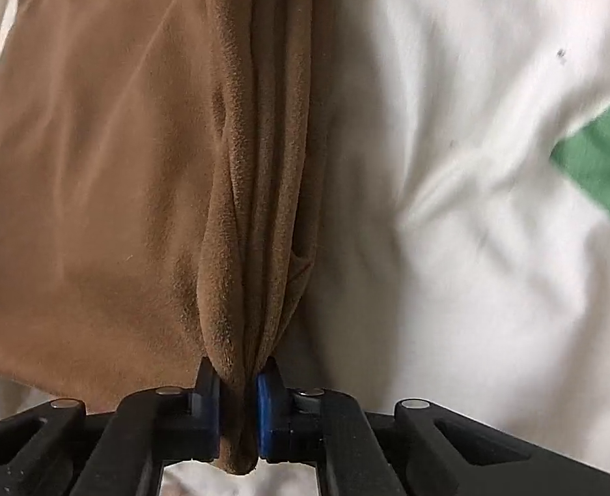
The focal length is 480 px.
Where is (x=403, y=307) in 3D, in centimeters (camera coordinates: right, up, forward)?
(3.6, -2.1, 17.4)

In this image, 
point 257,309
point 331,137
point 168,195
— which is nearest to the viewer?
point 257,309

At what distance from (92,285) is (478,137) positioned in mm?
151

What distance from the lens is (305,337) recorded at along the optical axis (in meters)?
0.192

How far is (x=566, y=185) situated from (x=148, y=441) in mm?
143

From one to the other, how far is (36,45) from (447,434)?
10.81 inches

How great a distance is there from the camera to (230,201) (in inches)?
5.35

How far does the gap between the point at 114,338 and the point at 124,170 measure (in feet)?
0.206

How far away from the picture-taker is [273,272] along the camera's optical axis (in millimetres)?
137

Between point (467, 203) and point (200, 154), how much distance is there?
0.092 m

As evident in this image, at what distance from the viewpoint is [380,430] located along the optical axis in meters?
0.089

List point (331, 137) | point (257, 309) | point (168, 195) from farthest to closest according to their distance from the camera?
point (331, 137) > point (168, 195) > point (257, 309)

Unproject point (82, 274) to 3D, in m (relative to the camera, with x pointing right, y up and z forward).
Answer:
(-0.086, -0.010, 0.174)

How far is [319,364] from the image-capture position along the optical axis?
18.9cm

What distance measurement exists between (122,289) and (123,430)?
0.098 m

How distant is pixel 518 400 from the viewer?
15.3cm

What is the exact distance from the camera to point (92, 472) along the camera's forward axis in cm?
6.0

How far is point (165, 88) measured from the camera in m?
0.164

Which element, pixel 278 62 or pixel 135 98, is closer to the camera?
pixel 278 62

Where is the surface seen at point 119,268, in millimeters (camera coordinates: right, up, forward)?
(-65, -7, 164)

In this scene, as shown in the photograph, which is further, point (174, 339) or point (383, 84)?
point (383, 84)

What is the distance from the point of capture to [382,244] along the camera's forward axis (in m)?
0.178

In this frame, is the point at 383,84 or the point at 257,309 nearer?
the point at 257,309
